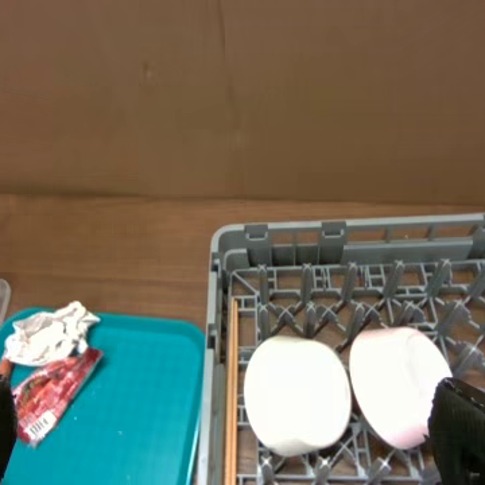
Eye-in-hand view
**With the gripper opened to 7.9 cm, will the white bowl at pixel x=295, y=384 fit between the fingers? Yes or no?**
No.

